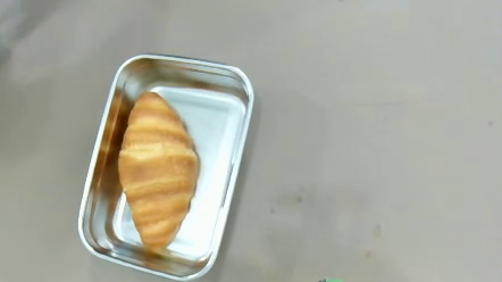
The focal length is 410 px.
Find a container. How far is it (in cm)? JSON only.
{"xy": [211, 93], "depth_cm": 38.8}
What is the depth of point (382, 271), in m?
0.348
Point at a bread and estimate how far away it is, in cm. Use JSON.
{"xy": [159, 159], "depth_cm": 35.0}
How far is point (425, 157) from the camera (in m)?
0.342
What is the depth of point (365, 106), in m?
0.357
